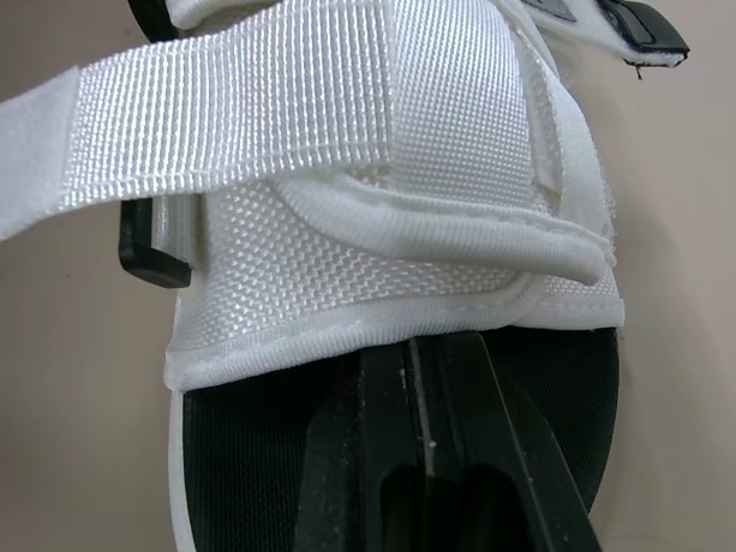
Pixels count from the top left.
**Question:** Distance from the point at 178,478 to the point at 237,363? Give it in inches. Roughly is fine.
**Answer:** 1

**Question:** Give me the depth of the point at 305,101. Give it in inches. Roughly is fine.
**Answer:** 3

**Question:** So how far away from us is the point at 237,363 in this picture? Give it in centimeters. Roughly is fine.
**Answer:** 8

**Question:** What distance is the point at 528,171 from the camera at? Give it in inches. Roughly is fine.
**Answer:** 3

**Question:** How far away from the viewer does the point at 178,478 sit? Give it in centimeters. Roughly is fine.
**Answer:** 9

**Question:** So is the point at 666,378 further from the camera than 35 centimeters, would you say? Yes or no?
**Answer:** No

